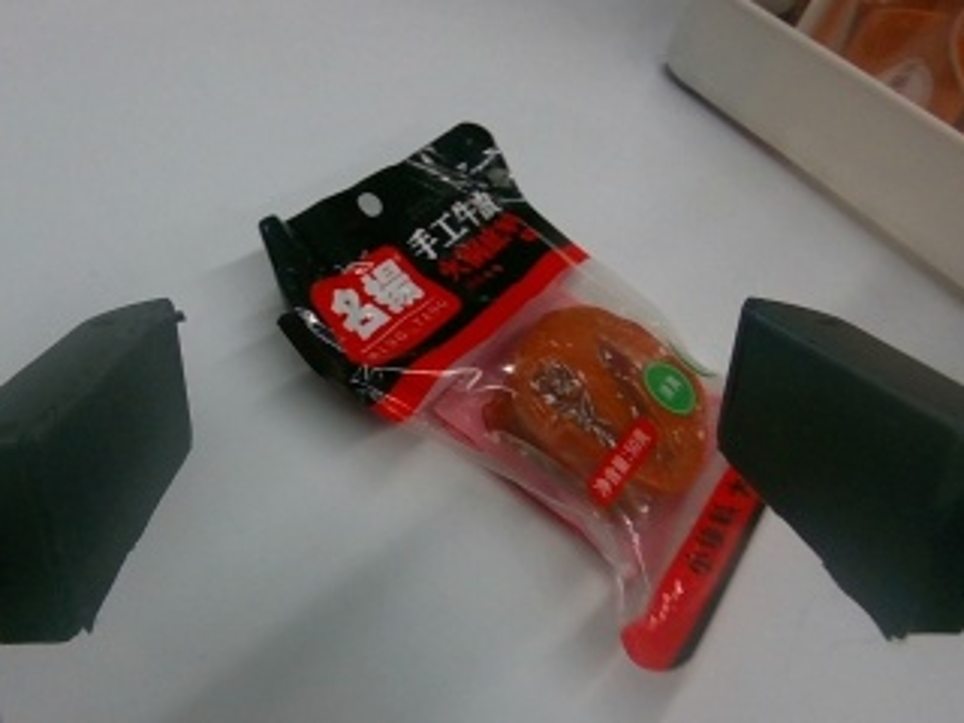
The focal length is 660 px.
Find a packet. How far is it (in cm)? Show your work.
Position in the image: (456, 314)
Edges: (344, 190), (721, 588)
Apparent size = √((721 - 344)² + (588 - 190)²) = 548 px
True size ≈ 15.2 cm
Distance from the camera = focal length · true size / apparent size = 660 · 15.2 / 548 = 18.3 cm
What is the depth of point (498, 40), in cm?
31.8
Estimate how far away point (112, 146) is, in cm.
21.7
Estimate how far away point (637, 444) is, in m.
0.170
